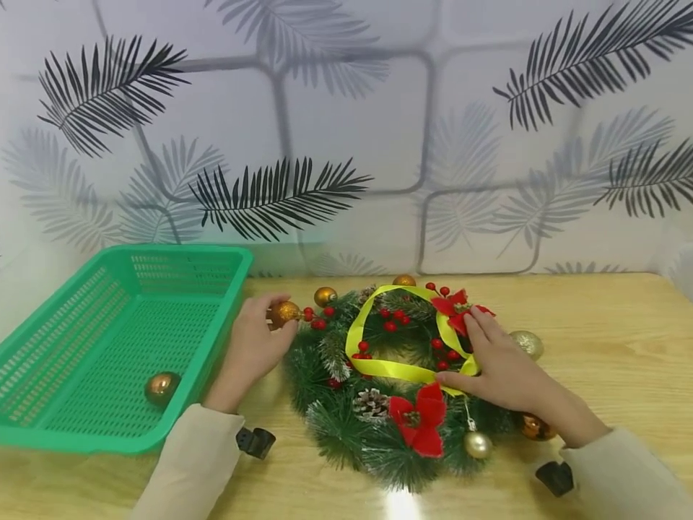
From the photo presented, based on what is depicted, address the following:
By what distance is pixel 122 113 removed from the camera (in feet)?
1.566

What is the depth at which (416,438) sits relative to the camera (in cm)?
37.9

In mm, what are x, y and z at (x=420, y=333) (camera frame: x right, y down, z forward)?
(106, 116, 537)

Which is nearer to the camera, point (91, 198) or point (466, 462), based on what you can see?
point (466, 462)

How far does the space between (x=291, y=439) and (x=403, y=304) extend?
23.3 centimetres

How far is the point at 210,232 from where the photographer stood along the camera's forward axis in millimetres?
595

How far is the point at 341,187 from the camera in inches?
21.44

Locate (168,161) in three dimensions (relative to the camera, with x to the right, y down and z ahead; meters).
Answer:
(-0.255, -0.156, 0.525)

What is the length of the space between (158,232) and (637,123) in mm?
712

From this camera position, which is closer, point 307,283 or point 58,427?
point 58,427

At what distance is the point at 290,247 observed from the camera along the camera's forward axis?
60.8cm

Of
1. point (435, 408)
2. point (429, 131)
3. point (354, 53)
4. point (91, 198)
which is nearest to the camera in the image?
point (435, 408)

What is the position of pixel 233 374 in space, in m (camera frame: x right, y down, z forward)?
(-0.112, 0.125, 0.361)

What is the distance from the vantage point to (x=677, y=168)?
0.551m

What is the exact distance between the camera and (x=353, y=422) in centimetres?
40.5

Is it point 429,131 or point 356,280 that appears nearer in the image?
point 429,131

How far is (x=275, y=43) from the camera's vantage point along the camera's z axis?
1.420 ft

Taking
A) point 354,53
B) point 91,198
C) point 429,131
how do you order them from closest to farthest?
point 354,53 → point 429,131 → point 91,198

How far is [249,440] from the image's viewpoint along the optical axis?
35.6 centimetres

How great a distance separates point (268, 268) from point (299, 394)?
0.290m

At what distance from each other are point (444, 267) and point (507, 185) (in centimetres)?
17.9

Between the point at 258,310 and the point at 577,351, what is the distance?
0.455 meters

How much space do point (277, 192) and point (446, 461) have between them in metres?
0.431
